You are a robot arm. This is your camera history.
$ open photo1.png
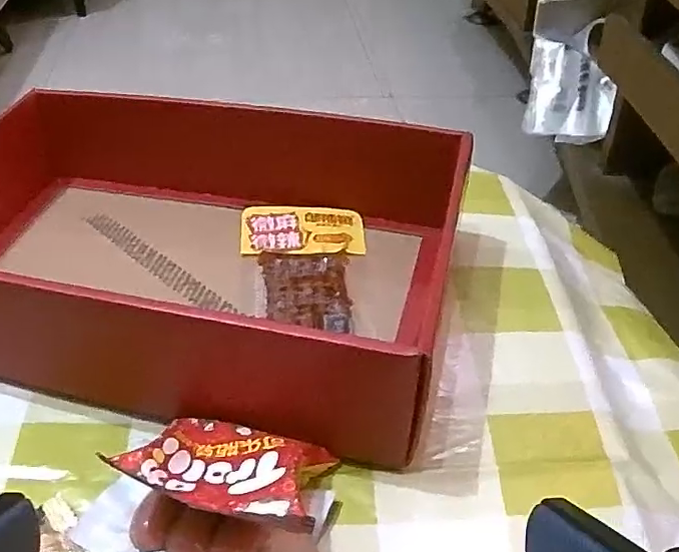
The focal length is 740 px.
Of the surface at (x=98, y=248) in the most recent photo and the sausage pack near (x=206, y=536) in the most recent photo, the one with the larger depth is the surface at (x=98, y=248) in the most recent photo.
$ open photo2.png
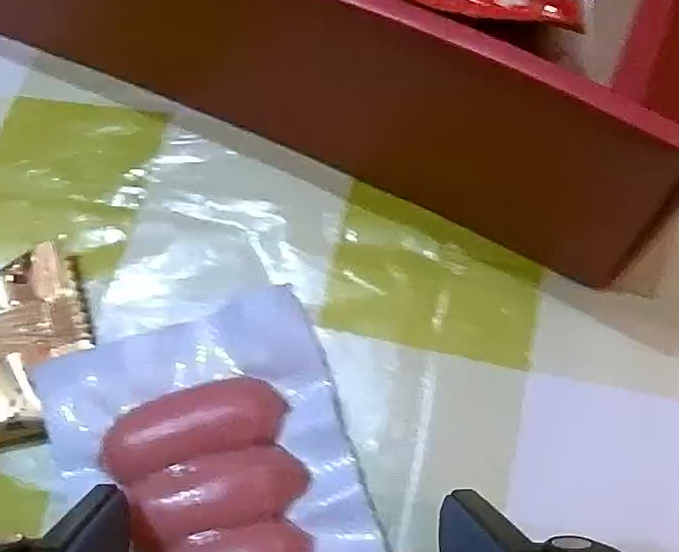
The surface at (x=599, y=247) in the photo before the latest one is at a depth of 20.3 inches.
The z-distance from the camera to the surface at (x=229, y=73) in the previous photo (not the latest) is 48.6 inches.
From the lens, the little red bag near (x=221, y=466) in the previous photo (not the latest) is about 11.1 inches away.
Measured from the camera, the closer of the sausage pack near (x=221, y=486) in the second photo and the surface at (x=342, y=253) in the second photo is the sausage pack near (x=221, y=486) in the second photo.
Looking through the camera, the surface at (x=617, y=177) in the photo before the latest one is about 30.6 inches away.
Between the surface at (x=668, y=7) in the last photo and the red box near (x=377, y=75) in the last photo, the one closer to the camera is the red box near (x=377, y=75) in the last photo.
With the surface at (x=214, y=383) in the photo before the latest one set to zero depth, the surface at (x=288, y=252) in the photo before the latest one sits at 4.5 inches.
